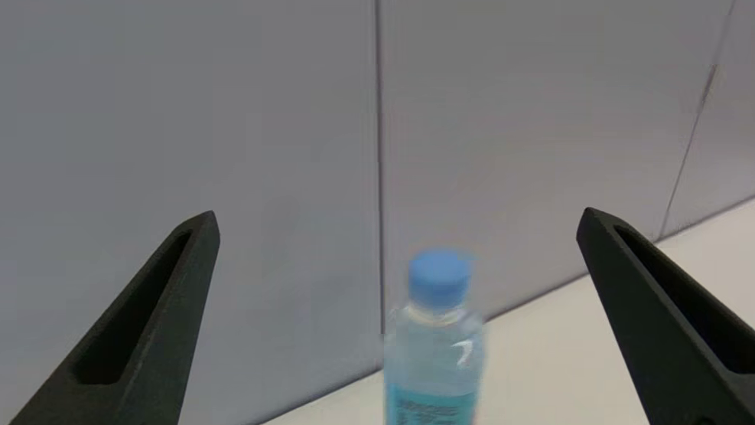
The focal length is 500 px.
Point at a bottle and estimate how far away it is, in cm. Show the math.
Pixel: (432, 344)
Endpoints: (384, 377), (480, 377)
Span in pixels = 480 - 384 = 96 px
Actual span ≈ 5.4 cm
Depth = focal length * actual span / span in pixels = 500 * 5.4 / 96 = 28.1 cm
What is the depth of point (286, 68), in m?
0.29
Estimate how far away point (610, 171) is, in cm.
49.9
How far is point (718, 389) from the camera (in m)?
0.07
